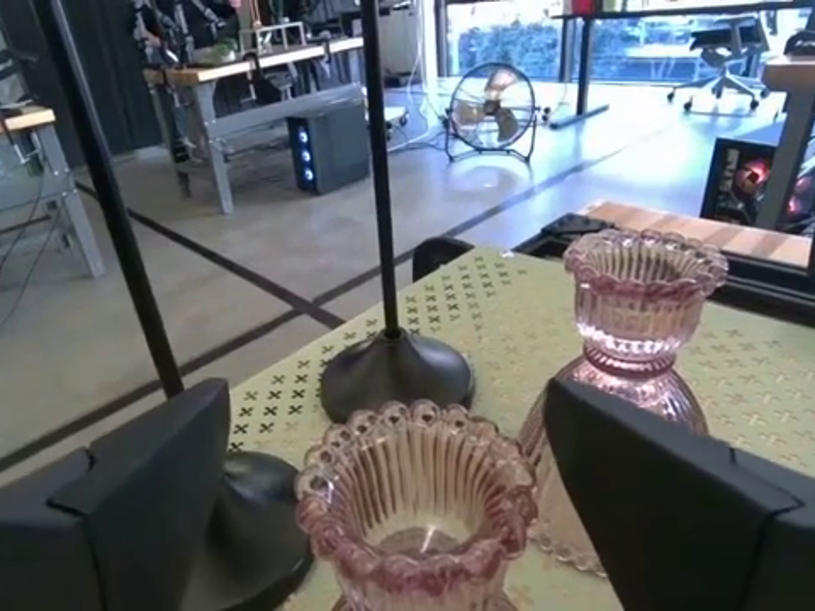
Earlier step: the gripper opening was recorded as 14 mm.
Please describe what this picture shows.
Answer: Two dark gripper fingers are positioned near pink ribbed glass pieces with scalloped rims on a patterned yellow-green surface, beside black stands with round bases, in a workshop-like room.
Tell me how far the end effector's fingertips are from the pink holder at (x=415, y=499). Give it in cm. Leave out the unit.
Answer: 1.8
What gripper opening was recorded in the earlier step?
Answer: 14 mm
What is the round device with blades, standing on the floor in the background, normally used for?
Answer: Circulating air to cool a space
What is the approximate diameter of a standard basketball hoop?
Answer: About 46 centimetres (18 inches)
